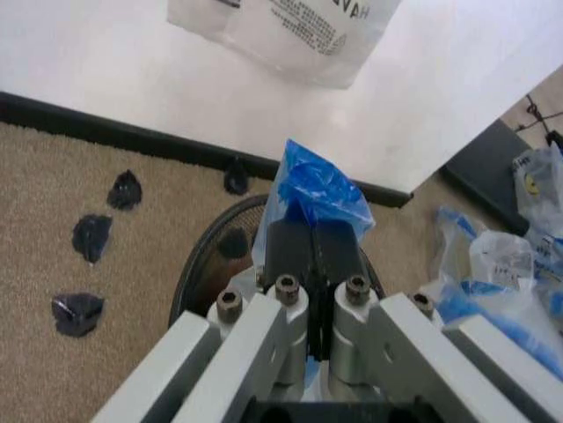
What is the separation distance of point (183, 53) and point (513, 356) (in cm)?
43.3

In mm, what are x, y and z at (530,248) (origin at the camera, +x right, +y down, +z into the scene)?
(658, 69, 745)

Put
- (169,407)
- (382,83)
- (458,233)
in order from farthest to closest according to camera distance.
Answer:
(458,233), (382,83), (169,407)

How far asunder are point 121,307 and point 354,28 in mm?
460

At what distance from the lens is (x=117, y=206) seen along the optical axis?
1.576ft

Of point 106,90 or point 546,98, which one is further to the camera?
point 546,98

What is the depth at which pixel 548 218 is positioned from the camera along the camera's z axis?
0.916 m

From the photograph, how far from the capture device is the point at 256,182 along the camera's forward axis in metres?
0.620

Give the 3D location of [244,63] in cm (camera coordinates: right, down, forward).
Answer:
(-5.2, -16.8, 42.5)

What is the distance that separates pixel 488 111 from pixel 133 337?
723 mm

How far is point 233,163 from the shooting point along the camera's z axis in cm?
57.4

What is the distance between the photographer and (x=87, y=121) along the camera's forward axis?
461 mm

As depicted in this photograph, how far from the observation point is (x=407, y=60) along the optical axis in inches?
17.90

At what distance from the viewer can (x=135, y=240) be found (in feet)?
1.565

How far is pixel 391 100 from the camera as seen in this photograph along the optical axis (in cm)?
51.6

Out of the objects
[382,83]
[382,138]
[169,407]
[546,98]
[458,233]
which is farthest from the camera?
[546,98]

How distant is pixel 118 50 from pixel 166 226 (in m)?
0.220

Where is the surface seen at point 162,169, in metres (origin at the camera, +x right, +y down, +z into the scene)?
(-0.220, -0.062, 0.536)

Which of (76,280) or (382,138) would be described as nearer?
(76,280)

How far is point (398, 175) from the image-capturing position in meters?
0.706

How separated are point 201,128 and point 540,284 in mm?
979

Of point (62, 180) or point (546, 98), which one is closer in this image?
point (62, 180)

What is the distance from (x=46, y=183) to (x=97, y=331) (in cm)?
19.5
